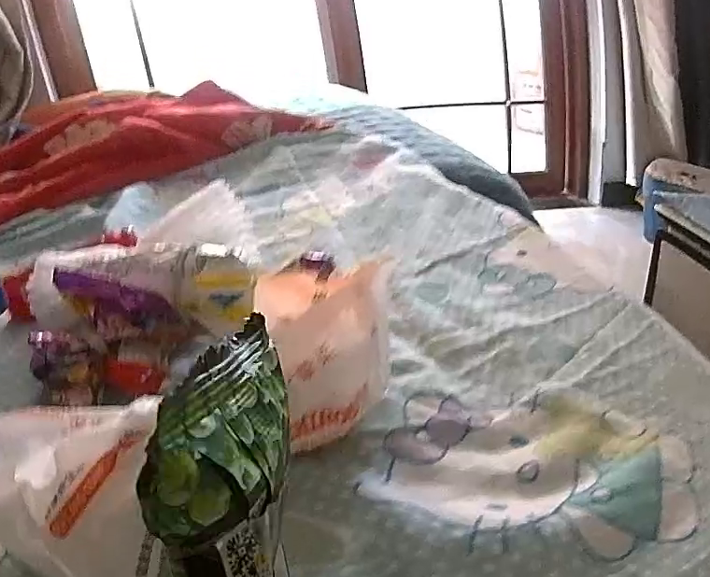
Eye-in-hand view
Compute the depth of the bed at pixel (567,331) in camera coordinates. about 27.8 centimetres
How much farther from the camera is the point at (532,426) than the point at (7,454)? about 6.8 centimetres
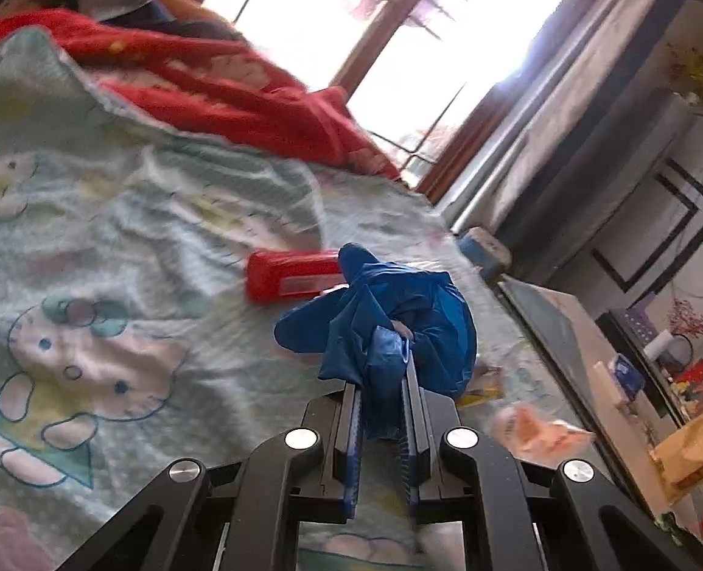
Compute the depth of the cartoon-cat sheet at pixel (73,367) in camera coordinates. about 14.7 centimetres
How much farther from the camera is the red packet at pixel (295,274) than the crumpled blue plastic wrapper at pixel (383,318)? about 12.2 centimetres
